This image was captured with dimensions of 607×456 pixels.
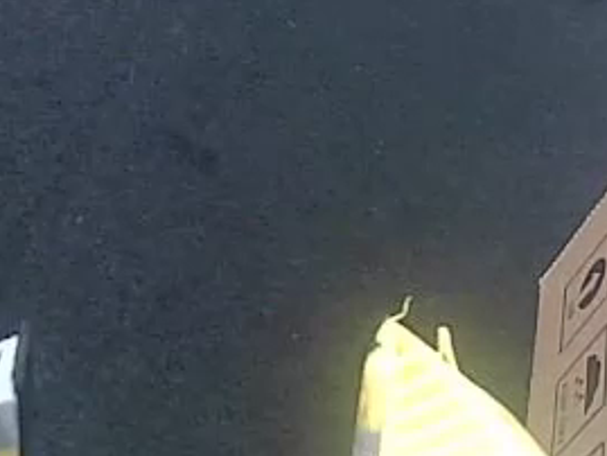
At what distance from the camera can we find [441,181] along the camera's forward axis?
0.336 m

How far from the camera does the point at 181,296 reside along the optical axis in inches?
10.57

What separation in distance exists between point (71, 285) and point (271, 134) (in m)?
0.095

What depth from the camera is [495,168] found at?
0.350 metres

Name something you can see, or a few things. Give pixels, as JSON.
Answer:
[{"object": "box", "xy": [599, 346]}]

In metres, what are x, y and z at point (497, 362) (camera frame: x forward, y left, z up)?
(0.291, -0.052, -0.036)

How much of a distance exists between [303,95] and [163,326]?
117 mm

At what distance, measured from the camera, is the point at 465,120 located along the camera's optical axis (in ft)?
1.195

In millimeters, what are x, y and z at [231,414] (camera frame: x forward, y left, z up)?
(248, 17, -45)

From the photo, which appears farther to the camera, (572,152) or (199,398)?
(572,152)

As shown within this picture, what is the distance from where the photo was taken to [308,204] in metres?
0.310

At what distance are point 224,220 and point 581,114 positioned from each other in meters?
0.158

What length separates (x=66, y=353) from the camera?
0.245m

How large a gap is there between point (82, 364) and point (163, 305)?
0.097 feet

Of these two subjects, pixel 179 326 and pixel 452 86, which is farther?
pixel 452 86

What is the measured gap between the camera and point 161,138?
310 mm

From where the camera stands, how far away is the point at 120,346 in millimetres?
251
